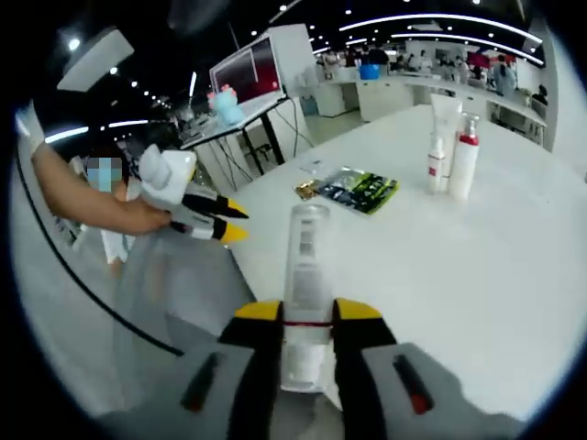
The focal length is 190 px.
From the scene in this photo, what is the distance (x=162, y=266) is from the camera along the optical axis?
0.20 metres

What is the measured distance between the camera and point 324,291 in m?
0.10

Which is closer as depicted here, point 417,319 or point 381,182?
point 417,319

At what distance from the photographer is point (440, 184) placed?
0.31m

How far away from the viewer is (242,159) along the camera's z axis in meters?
1.77

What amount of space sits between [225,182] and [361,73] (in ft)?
8.50

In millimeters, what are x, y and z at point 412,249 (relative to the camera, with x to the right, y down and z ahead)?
(156, 51, 249)

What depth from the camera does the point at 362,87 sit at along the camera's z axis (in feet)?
7.84

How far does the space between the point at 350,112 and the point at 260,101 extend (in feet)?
11.97

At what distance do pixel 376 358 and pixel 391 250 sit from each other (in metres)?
0.23

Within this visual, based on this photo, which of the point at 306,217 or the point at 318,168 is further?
the point at 318,168

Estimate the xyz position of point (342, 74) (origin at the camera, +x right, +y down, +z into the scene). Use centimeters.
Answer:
(64.6, -248.5, 270.1)

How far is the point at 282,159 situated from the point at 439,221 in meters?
0.74

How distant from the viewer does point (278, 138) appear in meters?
1.96

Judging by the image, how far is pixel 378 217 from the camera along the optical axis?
1.026 ft

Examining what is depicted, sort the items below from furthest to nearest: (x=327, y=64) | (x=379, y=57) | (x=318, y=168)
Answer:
(x=327, y=64)
(x=379, y=57)
(x=318, y=168)

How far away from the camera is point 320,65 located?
3036 millimetres

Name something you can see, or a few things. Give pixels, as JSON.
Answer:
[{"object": "clear cap", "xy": [306, 293]}]
